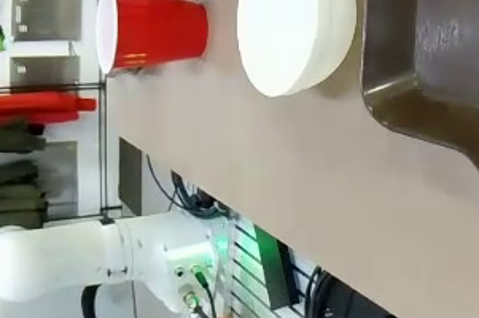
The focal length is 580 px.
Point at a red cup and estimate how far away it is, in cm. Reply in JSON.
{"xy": [147, 29], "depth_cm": 56.4}
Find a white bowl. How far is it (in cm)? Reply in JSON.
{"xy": [296, 3], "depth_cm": 35.0}
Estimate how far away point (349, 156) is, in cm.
40.3
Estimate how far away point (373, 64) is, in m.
0.328
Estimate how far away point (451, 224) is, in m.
0.320
